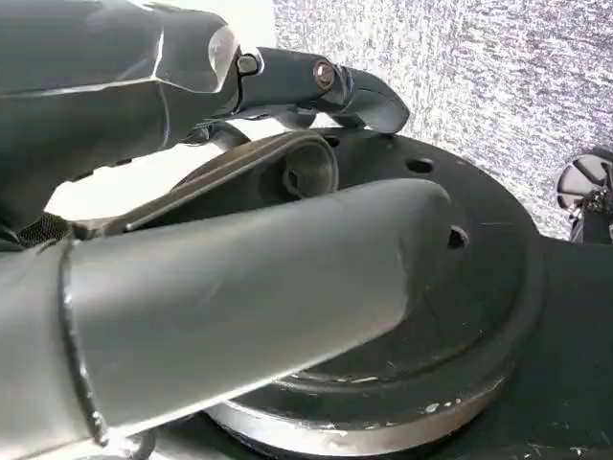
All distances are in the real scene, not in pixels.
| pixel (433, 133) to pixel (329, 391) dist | 90.4 centimetres. |
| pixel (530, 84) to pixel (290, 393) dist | 76.9 centimetres. |
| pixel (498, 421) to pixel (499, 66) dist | 75.2 centimetres. |
